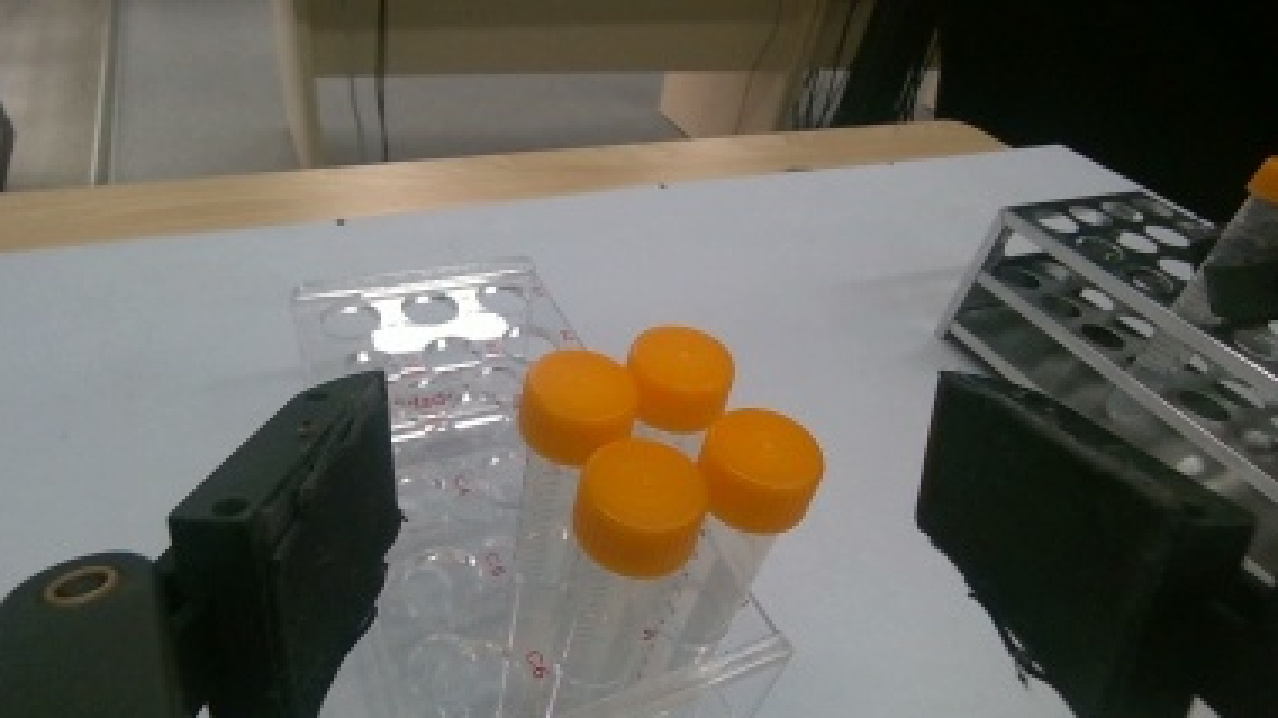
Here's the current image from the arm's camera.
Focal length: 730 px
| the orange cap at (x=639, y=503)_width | 2 centimeters |
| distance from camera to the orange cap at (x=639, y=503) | 11 centimeters |
